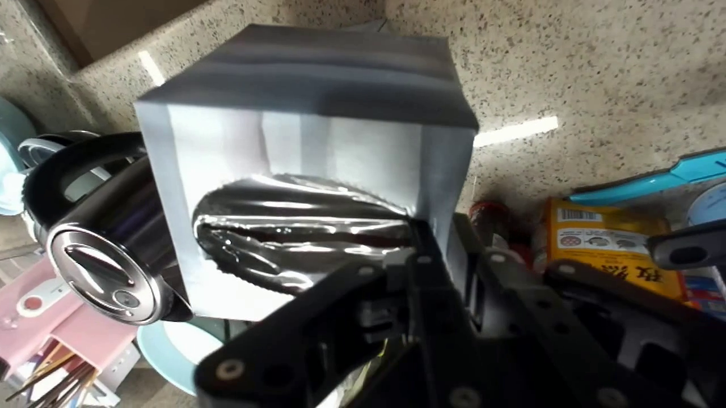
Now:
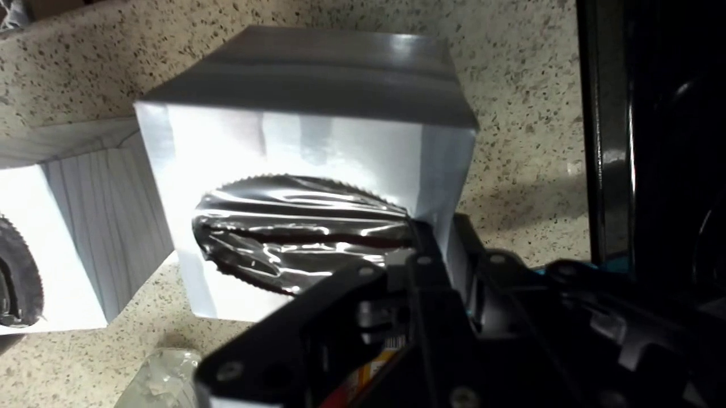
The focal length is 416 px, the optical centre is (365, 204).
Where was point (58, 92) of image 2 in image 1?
[312, 7]
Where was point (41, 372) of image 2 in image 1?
hidden
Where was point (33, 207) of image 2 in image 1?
hidden
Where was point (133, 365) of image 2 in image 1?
hidden
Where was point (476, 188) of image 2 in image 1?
[681, 60]
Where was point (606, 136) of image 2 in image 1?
out of view
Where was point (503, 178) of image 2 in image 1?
[714, 46]
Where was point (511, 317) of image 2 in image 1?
on the gripper
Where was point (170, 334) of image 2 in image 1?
hidden
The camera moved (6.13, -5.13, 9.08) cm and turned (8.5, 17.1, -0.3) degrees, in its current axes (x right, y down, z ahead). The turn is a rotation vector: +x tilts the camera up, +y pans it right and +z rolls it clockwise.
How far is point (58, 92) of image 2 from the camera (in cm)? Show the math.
Match in image 1: (312, 7)
Lens distortion: small
With the camera's turn undone = (312, 7) rotated by (-8.5, -17.1, 0.3) degrees = (185, 65)
Parallax in x = 185 - 58 = 127 px
Pixels from centre = 185 - 365 = -180 px
Depth = (focal length * move right - pixels from centre * move ahead) / parallax = (416 * 6.13 - (-180) * 9.08) / 127 = (2550.08 - (-1634.4)) / 127 = 4184.48 / 127 = 32.9 cm
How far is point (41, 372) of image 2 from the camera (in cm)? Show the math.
Match in image 1: hidden, so can't triangulate
Estimated depth ≈ 45.7 cm
